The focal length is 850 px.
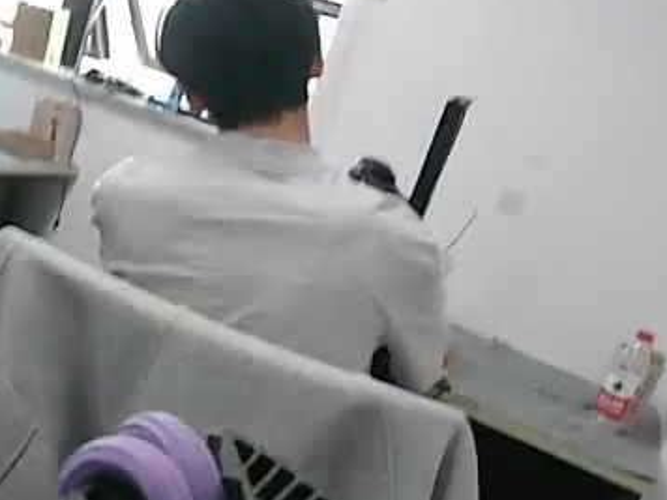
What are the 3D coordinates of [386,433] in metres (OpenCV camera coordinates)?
(0.043, 0.147, 0.677)

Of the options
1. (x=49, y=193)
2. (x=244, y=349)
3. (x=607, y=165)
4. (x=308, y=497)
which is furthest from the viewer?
(x=49, y=193)

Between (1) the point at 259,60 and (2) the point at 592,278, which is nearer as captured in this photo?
(1) the point at 259,60

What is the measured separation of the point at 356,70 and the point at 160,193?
1.17 metres

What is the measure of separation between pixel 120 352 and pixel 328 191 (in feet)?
1.11

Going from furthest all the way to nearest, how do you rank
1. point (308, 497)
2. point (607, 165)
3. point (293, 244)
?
1. point (607, 165)
2. point (293, 244)
3. point (308, 497)

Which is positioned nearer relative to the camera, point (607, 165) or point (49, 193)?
point (607, 165)

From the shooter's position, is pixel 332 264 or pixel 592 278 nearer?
pixel 332 264

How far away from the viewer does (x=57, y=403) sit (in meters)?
0.76

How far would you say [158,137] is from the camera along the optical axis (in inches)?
91.43

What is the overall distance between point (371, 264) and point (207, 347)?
276 millimetres

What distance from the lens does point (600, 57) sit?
1846 millimetres

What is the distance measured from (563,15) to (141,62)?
110.8 cm

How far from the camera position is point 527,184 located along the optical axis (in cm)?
189.5

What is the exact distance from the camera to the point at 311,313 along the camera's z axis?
915 millimetres

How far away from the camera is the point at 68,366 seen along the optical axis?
0.75 meters

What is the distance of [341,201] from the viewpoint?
0.95 m

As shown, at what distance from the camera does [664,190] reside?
179.9 centimetres

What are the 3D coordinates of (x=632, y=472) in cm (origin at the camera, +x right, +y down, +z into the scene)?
(48.9, 36.8, 142.8)

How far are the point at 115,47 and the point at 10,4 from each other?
0.37 meters

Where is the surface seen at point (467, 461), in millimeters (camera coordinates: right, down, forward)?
(109, 172, 692)

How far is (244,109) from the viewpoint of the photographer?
1.02 meters

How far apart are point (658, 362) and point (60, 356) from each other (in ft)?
4.32
